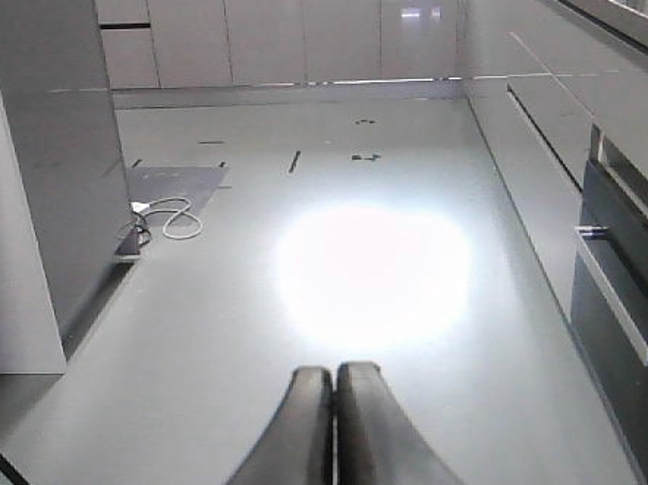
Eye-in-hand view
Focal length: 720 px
Of the two, point (566, 435) and point (515, 279), which is closest to the camera? Going with point (566, 435).
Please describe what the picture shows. The picture shows a mostly bare, pale grey surface enclosed by panels, with a coiled white cable on the left, a few small dark marks towards the back, a strong glare in the middle and the tips of a dark gripper at the bottom.
Need to know the nearer one: point (74, 454) or point (487, 301). Point (74, 454) is in front.
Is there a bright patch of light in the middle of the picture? Yes, a bright white glare is visible there.
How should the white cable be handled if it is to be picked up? It should be grasped gently by its loose loop and lifted slowly, so that the end near the panel is not pulled.
Along the viewing direction, how far away is the floor near (217, 399), in metres? I'd estimate 1.61m.
please estimate depth for point (610, 52)
Measure in metres. It's roughly 1.17m from the lens.
